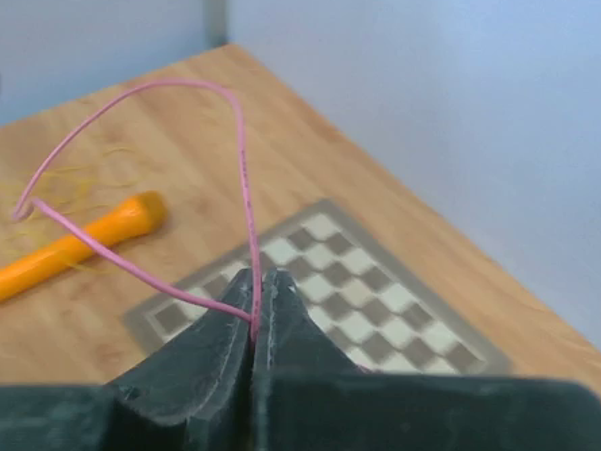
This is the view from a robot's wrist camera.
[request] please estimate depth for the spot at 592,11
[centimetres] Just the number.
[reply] 48.8
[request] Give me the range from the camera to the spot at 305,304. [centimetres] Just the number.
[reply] 62.1
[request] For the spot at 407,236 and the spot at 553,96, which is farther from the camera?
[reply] spot at 407,236
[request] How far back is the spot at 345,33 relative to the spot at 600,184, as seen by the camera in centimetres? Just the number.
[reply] 19.0
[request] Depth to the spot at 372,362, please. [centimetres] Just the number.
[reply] 58.3
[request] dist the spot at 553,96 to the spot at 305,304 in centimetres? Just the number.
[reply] 31.9
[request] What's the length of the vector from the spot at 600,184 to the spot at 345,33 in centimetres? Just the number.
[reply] 36.1
